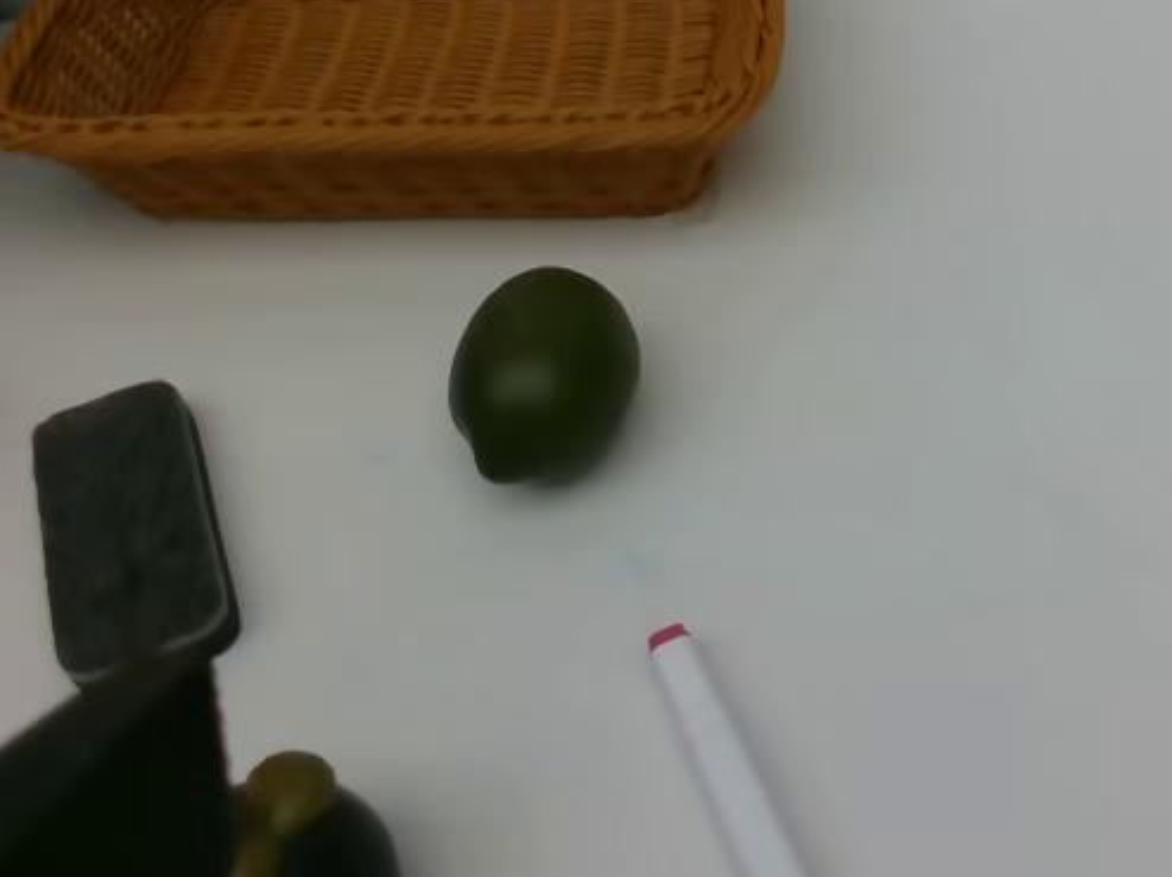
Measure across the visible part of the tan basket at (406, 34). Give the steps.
Real span ≈ 29.6 cm
Opposite edges: (12, 34), (783, 25)
Apparent span = √((783 - 12)² + (34 - 25)²) = 771 px
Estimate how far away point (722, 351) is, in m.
0.51
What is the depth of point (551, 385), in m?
0.44
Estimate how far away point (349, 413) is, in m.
0.50
